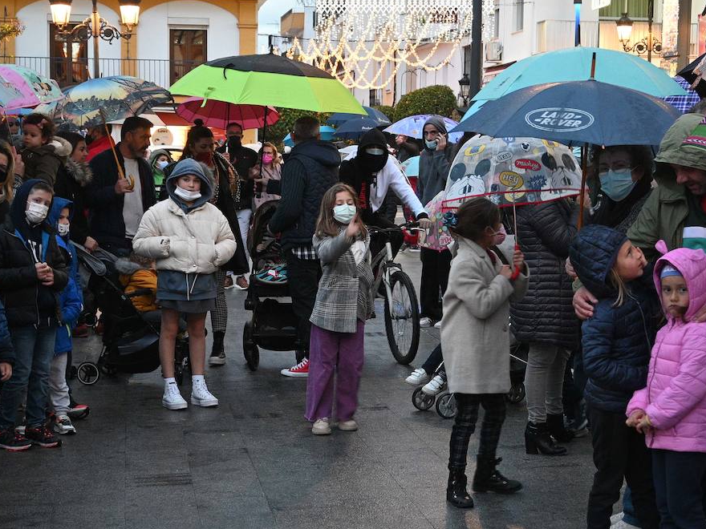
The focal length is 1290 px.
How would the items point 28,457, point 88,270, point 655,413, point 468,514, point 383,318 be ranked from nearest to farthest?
1. point 655,413
2. point 468,514
3. point 28,457
4. point 88,270
5. point 383,318

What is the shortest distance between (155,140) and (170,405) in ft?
66.8

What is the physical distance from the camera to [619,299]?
18.7ft

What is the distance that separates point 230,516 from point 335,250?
8.02 ft

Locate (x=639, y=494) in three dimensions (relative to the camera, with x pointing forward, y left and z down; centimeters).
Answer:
(588, -132, 106)

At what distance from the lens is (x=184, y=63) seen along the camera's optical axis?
4449cm

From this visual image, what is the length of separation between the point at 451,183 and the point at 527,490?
184 centimetres

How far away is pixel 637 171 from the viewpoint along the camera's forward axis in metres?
7.05

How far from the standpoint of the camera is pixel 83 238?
1069 cm

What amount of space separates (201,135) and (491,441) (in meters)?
5.20

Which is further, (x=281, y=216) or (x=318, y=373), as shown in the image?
(x=281, y=216)

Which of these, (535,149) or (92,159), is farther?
(92,159)

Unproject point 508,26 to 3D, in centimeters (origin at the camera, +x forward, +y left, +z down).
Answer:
(4530, -546, -837)

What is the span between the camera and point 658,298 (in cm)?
583

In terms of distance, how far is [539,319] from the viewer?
790 cm

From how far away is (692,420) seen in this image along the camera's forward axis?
5.41 m

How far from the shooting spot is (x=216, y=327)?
11.6m

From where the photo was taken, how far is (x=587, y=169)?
7.64 m

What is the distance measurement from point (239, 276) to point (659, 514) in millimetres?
6532

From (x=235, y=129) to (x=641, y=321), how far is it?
36.0 feet

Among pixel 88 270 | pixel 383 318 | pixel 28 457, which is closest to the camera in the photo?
pixel 28 457

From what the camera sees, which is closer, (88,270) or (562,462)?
(562,462)

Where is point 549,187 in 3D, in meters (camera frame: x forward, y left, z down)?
(7.71, -1.18, -0.47)
